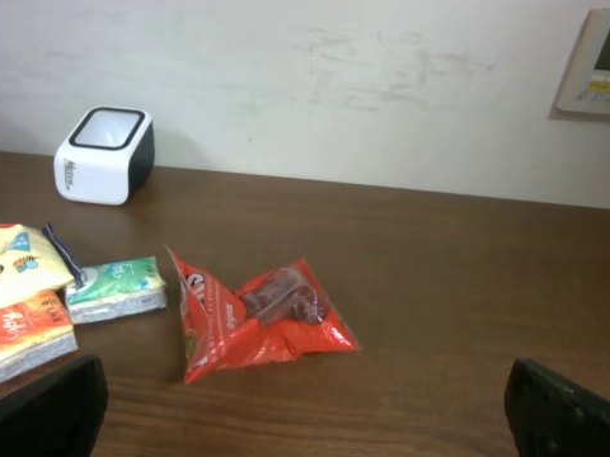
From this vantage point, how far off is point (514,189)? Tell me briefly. Maybe 64.0 cm.
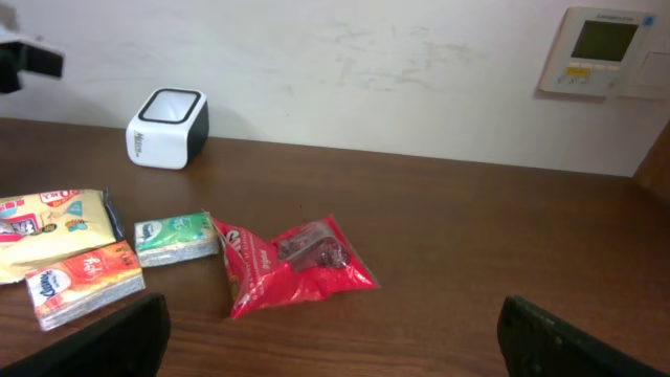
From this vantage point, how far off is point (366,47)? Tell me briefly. Maybe 55.2 cm.
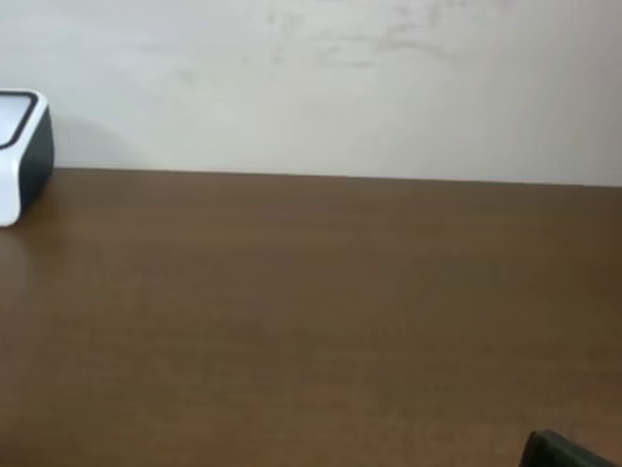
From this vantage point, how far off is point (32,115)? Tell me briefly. Maybe 51.7 cm.
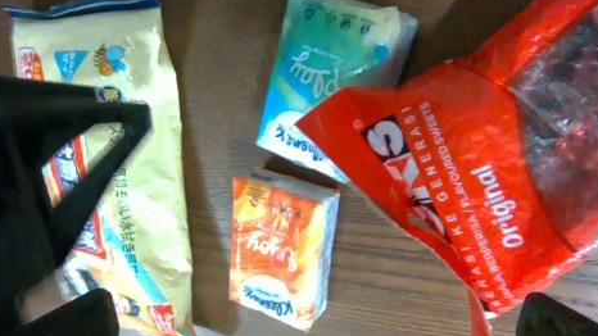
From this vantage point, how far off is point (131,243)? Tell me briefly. Maybe 26.1 cm.
